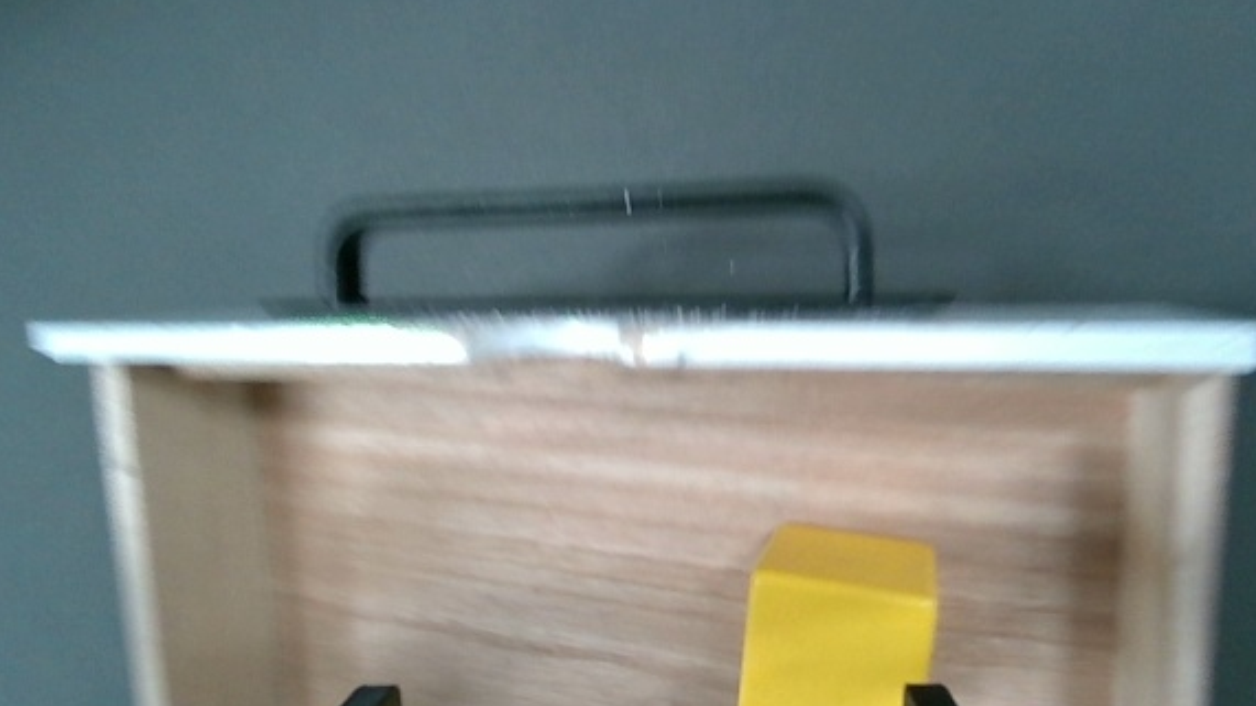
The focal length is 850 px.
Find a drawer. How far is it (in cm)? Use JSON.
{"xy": [643, 342], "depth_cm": 19.9}
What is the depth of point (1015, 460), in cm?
24.0
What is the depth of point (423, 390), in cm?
27.8
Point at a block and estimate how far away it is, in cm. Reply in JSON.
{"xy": [843, 643], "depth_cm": 20.5}
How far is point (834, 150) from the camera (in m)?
0.34
